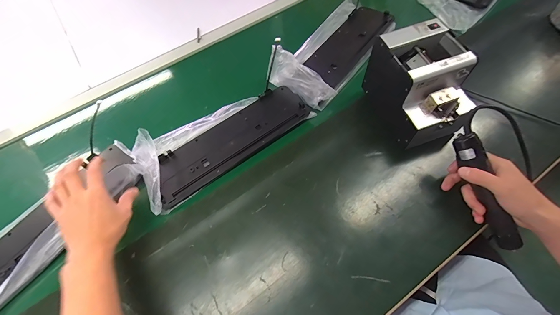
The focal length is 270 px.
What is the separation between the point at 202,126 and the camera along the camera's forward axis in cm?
59.2

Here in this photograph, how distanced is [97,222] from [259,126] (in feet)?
1.086

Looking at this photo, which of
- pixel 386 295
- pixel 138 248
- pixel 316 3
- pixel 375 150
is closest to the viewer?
pixel 386 295

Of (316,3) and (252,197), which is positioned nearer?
(252,197)

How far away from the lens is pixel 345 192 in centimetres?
50.9

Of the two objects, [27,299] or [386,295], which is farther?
[27,299]

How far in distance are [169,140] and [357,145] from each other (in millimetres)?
401

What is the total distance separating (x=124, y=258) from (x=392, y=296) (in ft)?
1.487

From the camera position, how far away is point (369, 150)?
55.4cm

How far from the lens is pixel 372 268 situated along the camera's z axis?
444mm

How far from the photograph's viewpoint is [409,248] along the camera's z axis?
1.488ft

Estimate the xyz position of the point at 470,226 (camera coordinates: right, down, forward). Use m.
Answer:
(0.322, 0.117, 0.456)

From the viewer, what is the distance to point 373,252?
0.454 metres

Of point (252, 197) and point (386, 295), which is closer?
point (386, 295)

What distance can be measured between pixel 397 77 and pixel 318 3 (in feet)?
2.519

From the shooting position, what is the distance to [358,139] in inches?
22.32

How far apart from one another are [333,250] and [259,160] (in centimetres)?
21.5

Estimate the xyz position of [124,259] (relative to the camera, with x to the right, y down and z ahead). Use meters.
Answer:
(-0.271, 0.178, 0.471)

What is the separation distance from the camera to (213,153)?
55.8cm

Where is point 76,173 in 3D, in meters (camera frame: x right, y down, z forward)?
(-0.337, 0.027, 0.445)

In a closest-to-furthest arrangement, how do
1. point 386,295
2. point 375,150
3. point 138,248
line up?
1. point 386,295
2. point 138,248
3. point 375,150

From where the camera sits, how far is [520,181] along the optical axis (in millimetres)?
415

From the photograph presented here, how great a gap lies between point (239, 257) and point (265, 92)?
0.349 metres
